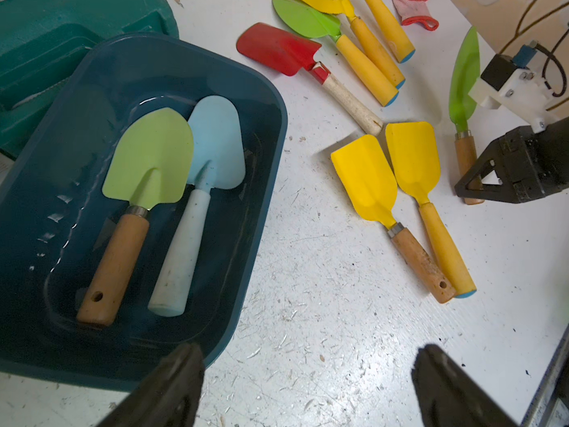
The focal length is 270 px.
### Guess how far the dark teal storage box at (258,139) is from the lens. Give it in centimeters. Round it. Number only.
29

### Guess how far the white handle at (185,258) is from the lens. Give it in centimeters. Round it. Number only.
23

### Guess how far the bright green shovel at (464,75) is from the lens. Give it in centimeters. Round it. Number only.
30

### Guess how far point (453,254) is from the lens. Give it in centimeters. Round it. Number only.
28

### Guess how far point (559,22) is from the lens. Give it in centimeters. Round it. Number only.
41

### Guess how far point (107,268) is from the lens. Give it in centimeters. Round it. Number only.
22

